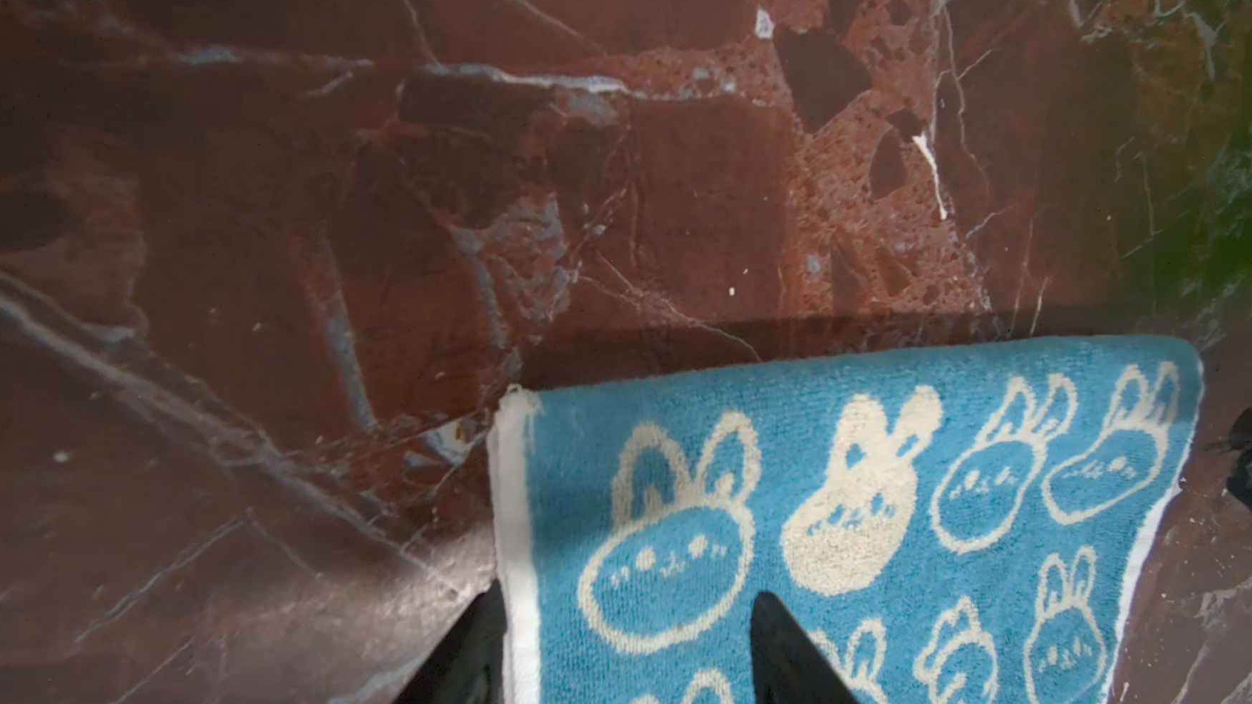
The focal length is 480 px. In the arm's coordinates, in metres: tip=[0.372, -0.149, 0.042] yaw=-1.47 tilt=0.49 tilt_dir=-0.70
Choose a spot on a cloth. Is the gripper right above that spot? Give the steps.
Cloth: pixel (869, 513)
Going straight down, the gripper lands at: (593, 571)
Error right in the image ~ 0.090 m
Error up in the image ~ -0.005 m (measured parallel to the ground, though from here the point appears above the landing spot)
Image right, in the arm's axes = (cos(yaw), sin(yaw)) = (cos(-1.47), sin(-1.47)) = (0.101, -0.995)
Image up, in the arm's axes = (-sin(yaw), cos(yaw)) = (0.995, 0.101)
Move = error right * image right + error up * image up = 0.090 * (0.101, -0.995) + (-0.005) * (0.995, 0.101) = (0.004, -0.090) m
Goal = tip + move = (0.372, -0.149) + (0.004, -0.090) = (0.376, -0.239) m
Distance to move = sqrt(0.004**2 + (-0.090)**2) = 0.090 m
Lined up (within 0.02 m)? 0.090 >= 0.02, so no
